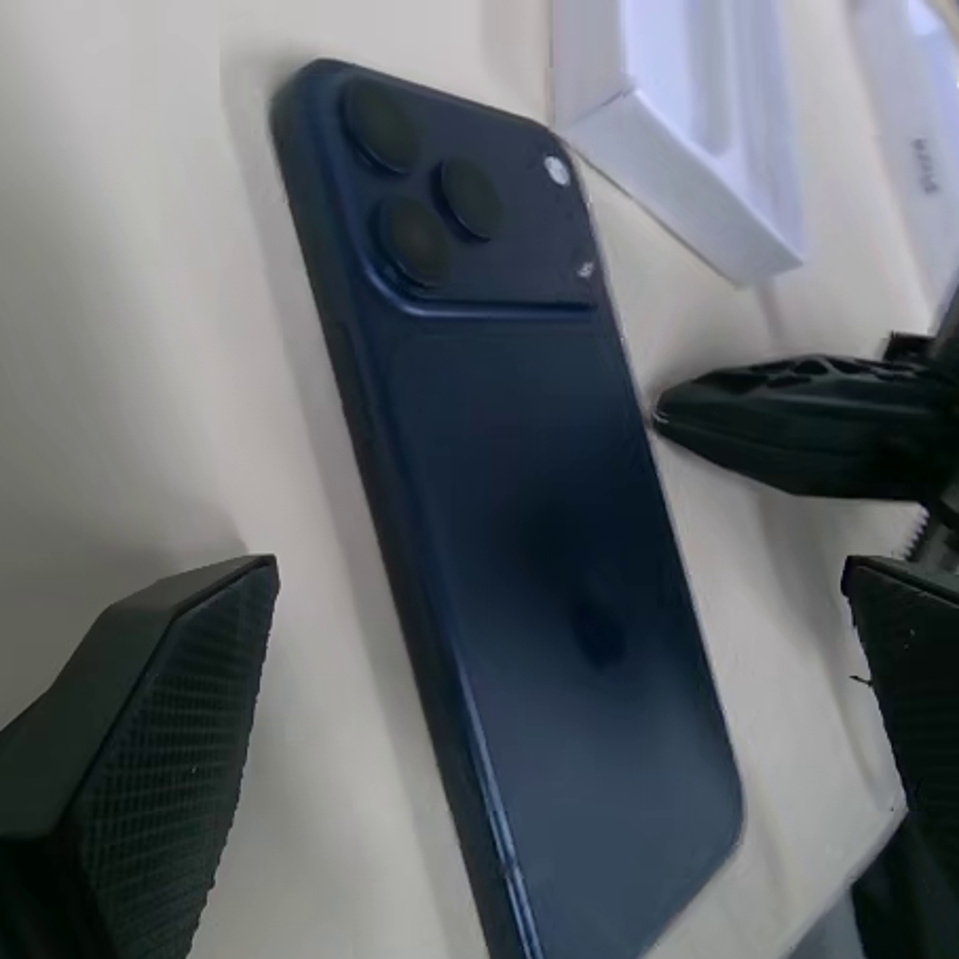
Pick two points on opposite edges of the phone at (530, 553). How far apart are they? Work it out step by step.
True span ~ 14.9 cm
Edge pixels: (405, 82), (638, 958)
Apparent span = sqrt((638 - 405)**2 + (958 - 82)**2) = 906 px
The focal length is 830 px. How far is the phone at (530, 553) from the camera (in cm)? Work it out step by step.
Distance from the camera = focal length * true span / apparent span = 830 * 14.9 / 906 = 13.7 cm
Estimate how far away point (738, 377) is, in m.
0.20
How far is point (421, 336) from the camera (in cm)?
12.6
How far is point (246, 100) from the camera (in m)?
0.12
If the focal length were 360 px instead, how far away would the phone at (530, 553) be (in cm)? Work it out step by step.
Distance from the camera = focal length * true span / apparent span = 360 * 14.9 / 906 = 5.9 cm
